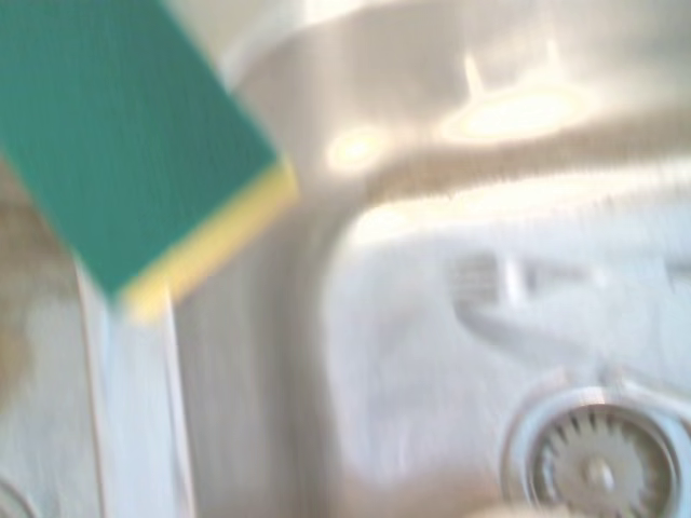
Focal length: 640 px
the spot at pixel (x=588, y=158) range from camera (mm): 385
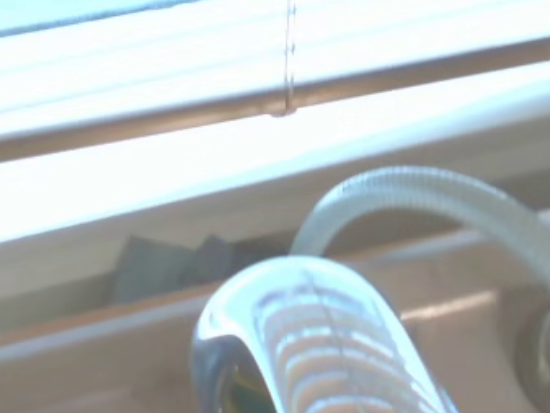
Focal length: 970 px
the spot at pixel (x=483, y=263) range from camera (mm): 347
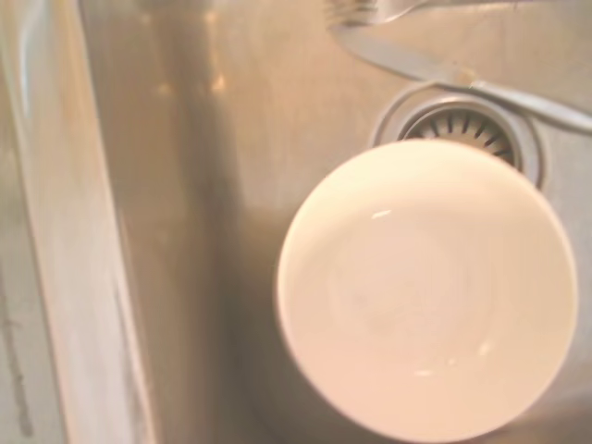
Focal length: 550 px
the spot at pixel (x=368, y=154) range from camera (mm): 283
